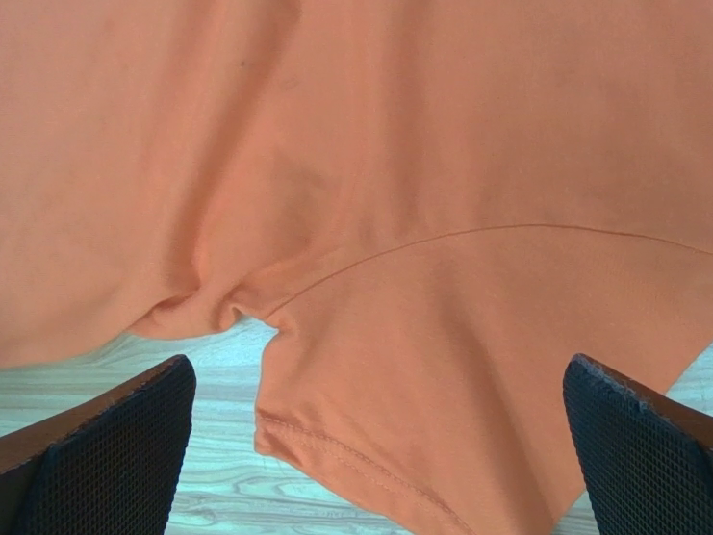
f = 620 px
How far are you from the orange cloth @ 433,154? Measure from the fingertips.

Approximately 0.135 m

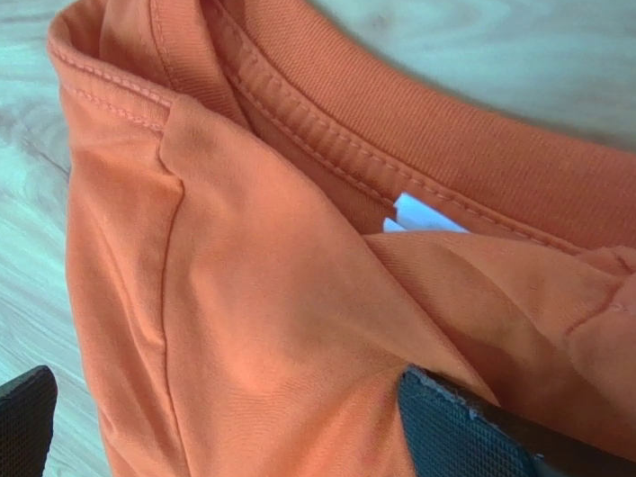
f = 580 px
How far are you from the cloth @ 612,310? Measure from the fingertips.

Approximately 0.084 m

